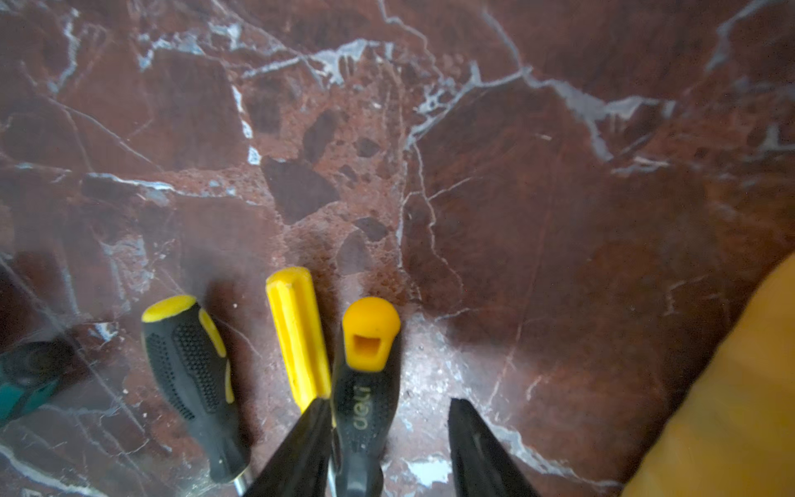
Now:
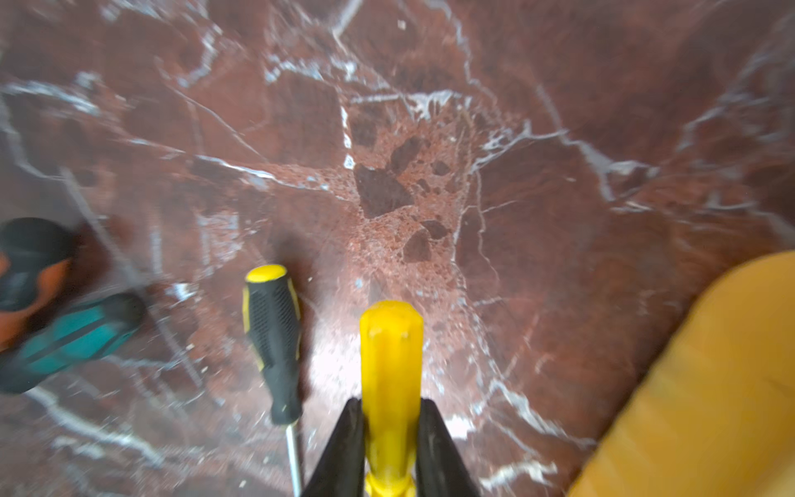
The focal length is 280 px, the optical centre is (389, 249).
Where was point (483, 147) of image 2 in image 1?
[419, 109]
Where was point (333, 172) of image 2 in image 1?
[237, 172]
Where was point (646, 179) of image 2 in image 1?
[659, 120]
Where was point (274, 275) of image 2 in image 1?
[172, 310]
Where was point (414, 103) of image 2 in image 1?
[320, 65]
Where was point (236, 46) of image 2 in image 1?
[99, 29]
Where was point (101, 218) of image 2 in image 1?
[7, 258]
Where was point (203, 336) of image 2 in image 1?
[136, 378]
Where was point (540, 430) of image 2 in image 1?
[541, 470]
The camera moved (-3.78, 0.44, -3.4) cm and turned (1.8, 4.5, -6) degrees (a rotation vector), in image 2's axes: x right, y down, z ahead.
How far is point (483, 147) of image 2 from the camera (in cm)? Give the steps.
Same point in image 1: (419, 109)
Lens distortion: small, but non-square pixels can throw off triangulation
Depth by eye ≈ 13.3 cm
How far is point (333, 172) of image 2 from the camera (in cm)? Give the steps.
Same point in image 1: (237, 172)
Lens distortion: small
With the camera's turn undone = (237, 172) rotated by (-1.8, -4.5, 6) degrees = (218, 161)
Parallax in x = 218 − 333 = -115 px
Pixels from centre = 218 − 389 = -171 px
Depth = (focal length × move right − pixels from centre × move ahead) / parallax = (280 × (-3.78) − (-171) × (-3.4)) / (-115) = (-1058.4 − 581.4) / (-115) = -1639.8 / (-115) = 14.3 cm
